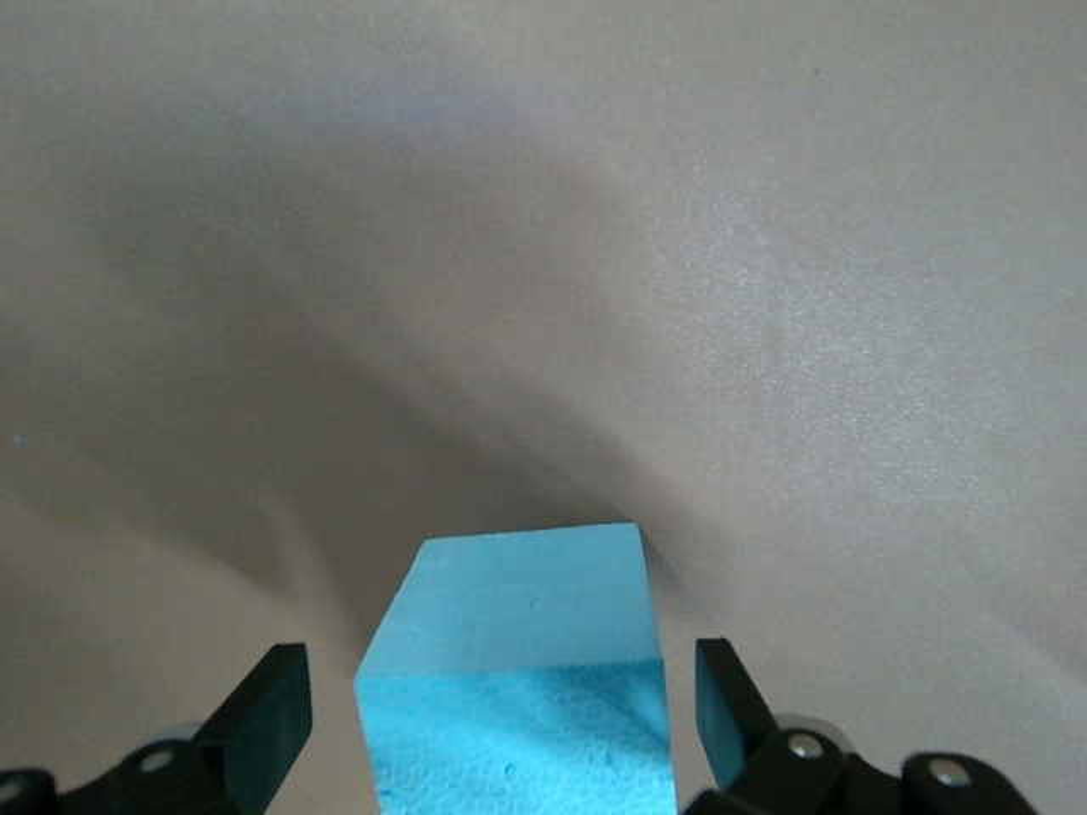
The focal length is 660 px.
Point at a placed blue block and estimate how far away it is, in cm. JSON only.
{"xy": [512, 678], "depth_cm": 12.0}
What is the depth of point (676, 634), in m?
0.185
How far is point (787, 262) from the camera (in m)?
0.159
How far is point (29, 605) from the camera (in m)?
0.191
